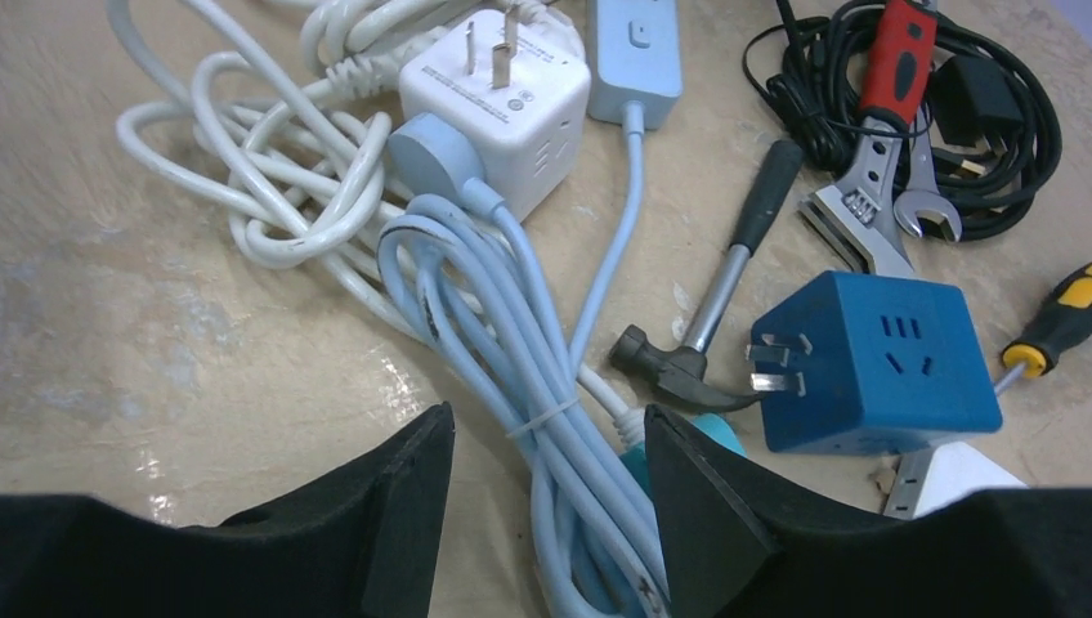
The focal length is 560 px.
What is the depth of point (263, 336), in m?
0.210
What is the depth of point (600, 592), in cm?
17.2
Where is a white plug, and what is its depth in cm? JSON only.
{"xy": [495, 77], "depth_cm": 19.8}
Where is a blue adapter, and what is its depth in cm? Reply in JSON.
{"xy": [862, 353], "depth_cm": 19.2}
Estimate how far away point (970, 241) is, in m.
0.306
